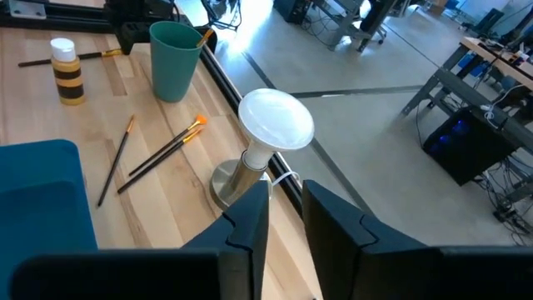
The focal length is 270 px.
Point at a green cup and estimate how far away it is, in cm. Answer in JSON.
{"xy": [175, 37], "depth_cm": 47.4}
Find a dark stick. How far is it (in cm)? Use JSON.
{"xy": [127, 133], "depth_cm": 42.6}
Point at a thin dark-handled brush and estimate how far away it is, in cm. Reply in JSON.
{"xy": [189, 137], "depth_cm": 46.6}
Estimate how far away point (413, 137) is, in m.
2.535
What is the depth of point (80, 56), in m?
0.501
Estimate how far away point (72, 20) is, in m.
0.543
